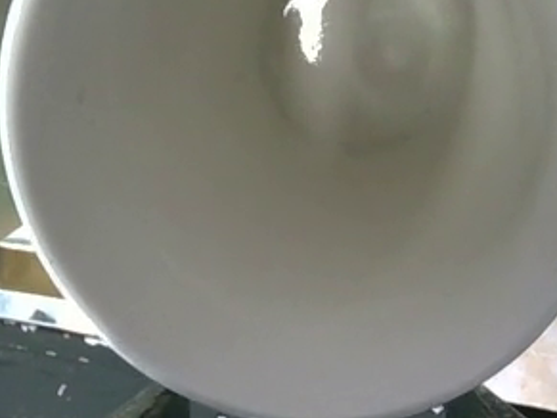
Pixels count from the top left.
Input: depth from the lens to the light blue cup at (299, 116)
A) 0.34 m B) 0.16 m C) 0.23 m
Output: B) 0.16 m
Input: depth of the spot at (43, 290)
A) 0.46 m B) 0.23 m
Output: B) 0.23 m
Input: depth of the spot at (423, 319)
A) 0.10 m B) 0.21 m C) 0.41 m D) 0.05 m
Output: A) 0.10 m
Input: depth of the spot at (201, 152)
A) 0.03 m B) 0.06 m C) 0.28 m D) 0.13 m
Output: D) 0.13 m
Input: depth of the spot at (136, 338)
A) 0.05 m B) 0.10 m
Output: B) 0.10 m
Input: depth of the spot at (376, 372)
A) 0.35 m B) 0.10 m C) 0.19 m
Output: B) 0.10 m
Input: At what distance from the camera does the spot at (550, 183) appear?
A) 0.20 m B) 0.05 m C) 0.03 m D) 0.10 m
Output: D) 0.10 m
